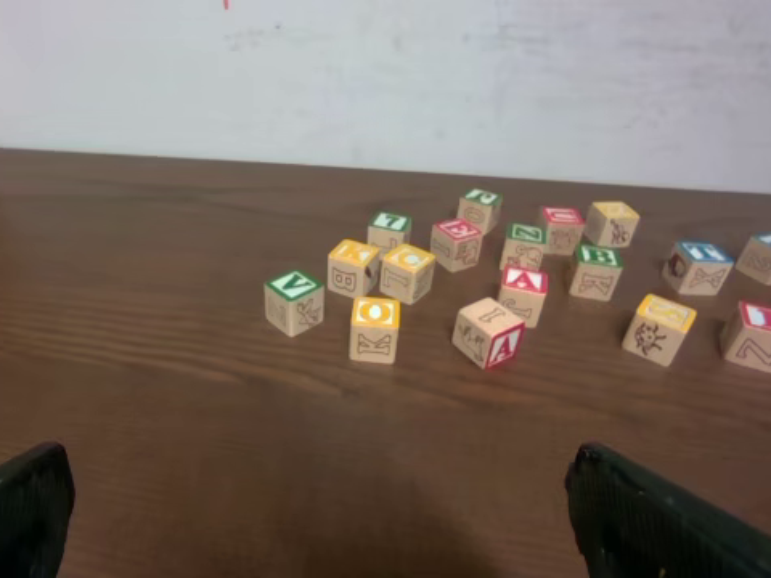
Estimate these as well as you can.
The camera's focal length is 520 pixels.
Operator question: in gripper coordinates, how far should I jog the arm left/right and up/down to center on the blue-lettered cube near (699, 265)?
Right by 28.4 centimetres, down by 8.0 centimetres
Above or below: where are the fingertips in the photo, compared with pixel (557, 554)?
Above
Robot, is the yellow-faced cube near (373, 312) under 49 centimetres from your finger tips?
Yep
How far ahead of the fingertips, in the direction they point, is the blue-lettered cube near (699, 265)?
28.1 centimetres
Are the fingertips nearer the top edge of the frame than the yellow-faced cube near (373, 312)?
Nope
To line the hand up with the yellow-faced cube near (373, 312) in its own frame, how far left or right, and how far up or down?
Right by 3.7 centimetres, down by 8.6 centimetres
